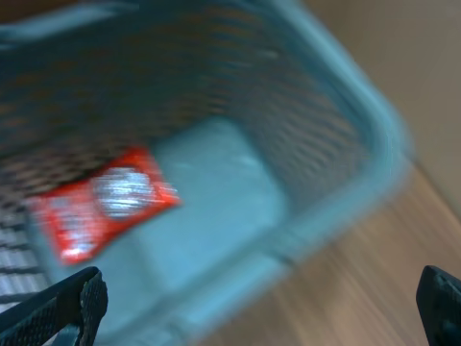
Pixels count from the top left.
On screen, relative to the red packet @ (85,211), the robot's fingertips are lower.
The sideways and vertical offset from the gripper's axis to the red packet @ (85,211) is 245 mm to the left and 164 mm down.
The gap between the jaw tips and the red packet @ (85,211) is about 414 mm.
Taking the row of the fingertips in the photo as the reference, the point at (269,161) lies above it.
